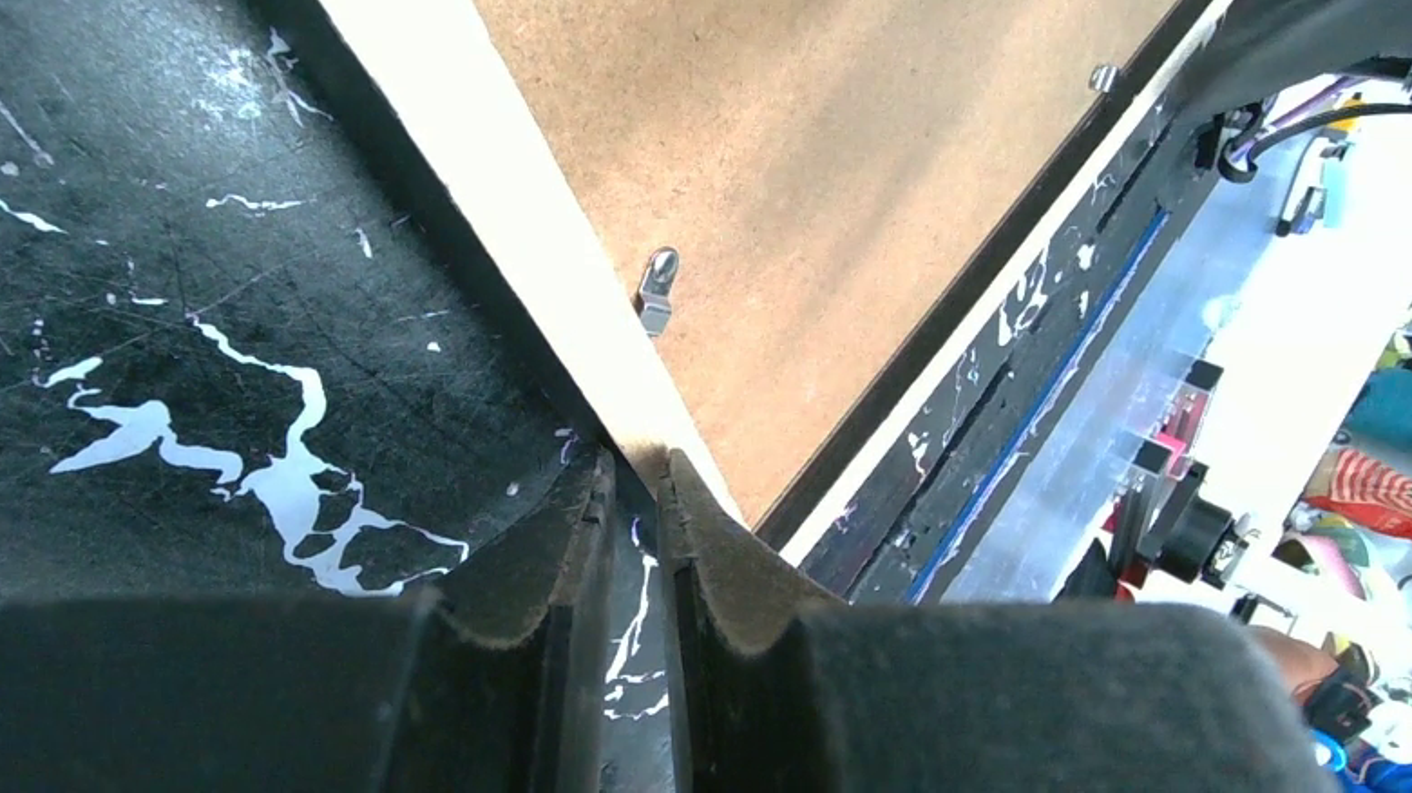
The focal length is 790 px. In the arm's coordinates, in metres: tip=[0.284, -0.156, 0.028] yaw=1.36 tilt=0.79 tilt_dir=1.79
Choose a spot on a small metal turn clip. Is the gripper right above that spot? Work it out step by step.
Small metal turn clip: at (659, 285)
Spot straight below the gripper: (580, 423)
Error right in the picture ≈ 0.012 m
Error up in the picture ≈ 0.031 m
Picture right, in the arm's axes = (cos(yaw), sin(yaw)) = (cos(1.36), sin(1.36)) = (0.209, 0.978)
Picture up, in the arm's axes = (-sin(yaw), cos(yaw)) = (-0.978, 0.209)
Move = error right * picture right + error up * picture up = 0.012 * (0.209, 0.978) + 0.031 * (-0.978, 0.209) = (-0.028, 0.018) m
Target = tip + move = (0.284, -0.156) + (-0.028, 0.018) = (0.256, -0.138) m
Length of the move = sqrt((-0.028)^2 + 0.018^2) = 0.033 m
Lined up (within 0.02 m)? 0.033 >= 0.02, so no
